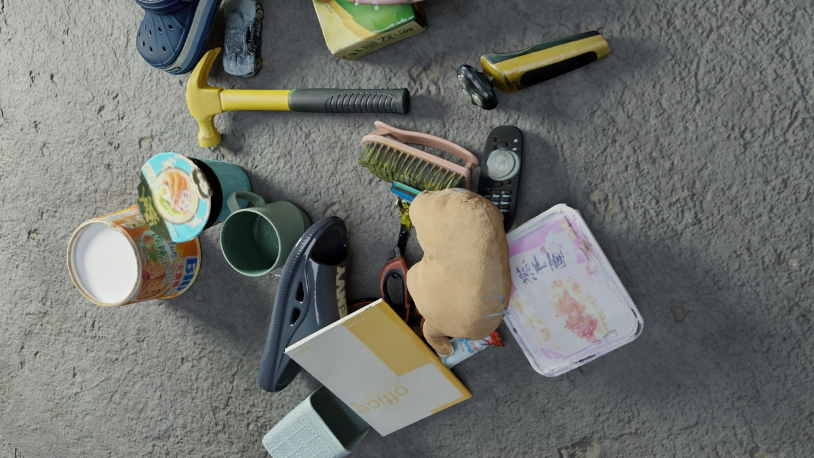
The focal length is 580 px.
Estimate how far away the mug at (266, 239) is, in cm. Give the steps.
Edge pixels: (222, 225), (310, 225)
Real span parallel to the image plane ≈ 11.5 cm
Span in pixels = 310 − 222 = 88 px
Depth = focal length × real span / span in pixels = 580 × 11.5 / 88 = 75.8 cm
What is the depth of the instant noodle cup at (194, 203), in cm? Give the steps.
Edge pixels: (138, 188), (251, 188)
Real span parallel to the image plane ≈ 14.8 cm
Span in pixels = 251 − 138 = 113 px
Depth = focal length × real span / span in pixels = 580 × 14.8 / 113 = 76.0 cm
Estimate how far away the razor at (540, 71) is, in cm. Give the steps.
Edge pixels: (464, 93), (598, 32)
Real span parallel to the image plane ≈ 16.6 cm
Span in pixels = √((598 − 464)² + (93 − 32)²) = 147 px
Depth = focal length × real span / span in pixels = 580 × 16.6 / 147 = 65.5 cm
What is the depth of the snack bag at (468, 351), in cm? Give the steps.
Edge pixels: (440, 359), (498, 334)
Real span parallel to the image plane ≈ 8.1 cm
Span in pixels = √((498 − 440)² + (359 − 334)²) = 63 px
Depth = focal length × real span / span in pixels = 580 × 8.1 / 63 = 74.6 cm
